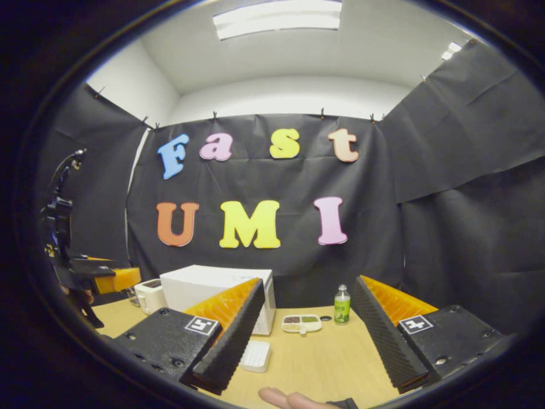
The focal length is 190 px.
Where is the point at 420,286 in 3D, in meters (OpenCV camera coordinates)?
(0.772, 0.504, 0.636)

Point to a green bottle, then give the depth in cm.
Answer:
(342, 305), 56.0 cm

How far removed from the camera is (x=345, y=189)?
3.284 ft

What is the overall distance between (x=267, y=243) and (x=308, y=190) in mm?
418

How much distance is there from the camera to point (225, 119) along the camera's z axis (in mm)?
1179

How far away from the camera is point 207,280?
1.984 feet

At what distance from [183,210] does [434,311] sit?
1184 mm

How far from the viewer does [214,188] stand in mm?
1083

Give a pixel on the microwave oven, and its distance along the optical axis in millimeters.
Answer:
(204, 292), 533 millimeters

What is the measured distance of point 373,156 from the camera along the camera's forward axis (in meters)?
1.035

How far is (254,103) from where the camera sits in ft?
5.499

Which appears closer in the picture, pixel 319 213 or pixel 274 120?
pixel 319 213

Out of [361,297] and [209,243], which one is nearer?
[361,297]

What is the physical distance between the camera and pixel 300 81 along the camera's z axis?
1.719 m

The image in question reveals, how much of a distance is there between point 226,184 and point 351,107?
1558 millimetres

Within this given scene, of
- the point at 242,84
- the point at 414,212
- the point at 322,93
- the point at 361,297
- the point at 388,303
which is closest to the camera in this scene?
the point at 388,303

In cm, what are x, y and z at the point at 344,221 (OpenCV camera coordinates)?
(40.2, 10.7, 95.5)

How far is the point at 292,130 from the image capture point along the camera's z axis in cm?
112.9

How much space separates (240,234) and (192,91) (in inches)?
96.74
